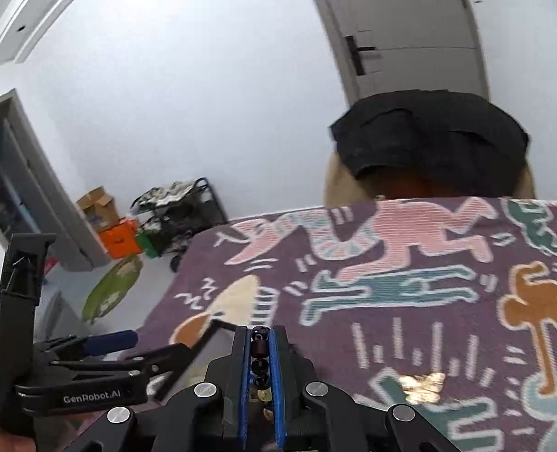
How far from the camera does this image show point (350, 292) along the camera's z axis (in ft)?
1.122

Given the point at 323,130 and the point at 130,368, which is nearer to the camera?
the point at 130,368

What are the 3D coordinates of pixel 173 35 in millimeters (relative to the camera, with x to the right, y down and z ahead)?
(-606, -1204, 1362)

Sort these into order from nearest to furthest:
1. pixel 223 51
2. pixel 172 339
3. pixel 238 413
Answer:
pixel 238 413 → pixel 172 339 → pixel 223 51

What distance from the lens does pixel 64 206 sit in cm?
206.7

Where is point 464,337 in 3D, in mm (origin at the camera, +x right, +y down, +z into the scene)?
(201, 109, 234)

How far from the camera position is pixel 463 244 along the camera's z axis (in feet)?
1.138

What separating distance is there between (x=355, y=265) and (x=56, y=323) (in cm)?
147.5

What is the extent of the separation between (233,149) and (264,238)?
1.389 meters

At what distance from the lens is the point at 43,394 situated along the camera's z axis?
86mm

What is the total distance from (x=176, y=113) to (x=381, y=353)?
1829 millimetres

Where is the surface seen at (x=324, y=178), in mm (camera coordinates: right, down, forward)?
(291, -307, 1758)

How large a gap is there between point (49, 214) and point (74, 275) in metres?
0.783

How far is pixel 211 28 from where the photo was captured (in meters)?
1.322

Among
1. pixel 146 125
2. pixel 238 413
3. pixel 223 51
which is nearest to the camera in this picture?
pixel 238 413

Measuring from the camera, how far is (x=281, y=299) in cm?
36.9

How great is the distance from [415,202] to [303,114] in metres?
1.301

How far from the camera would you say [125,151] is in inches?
74.25

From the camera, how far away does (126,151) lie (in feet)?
6.191

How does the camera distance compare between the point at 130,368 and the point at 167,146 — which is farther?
the point at 167,146

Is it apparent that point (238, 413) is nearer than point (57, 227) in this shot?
Yes

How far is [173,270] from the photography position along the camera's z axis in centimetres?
187.6

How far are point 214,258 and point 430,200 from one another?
0.378 metres
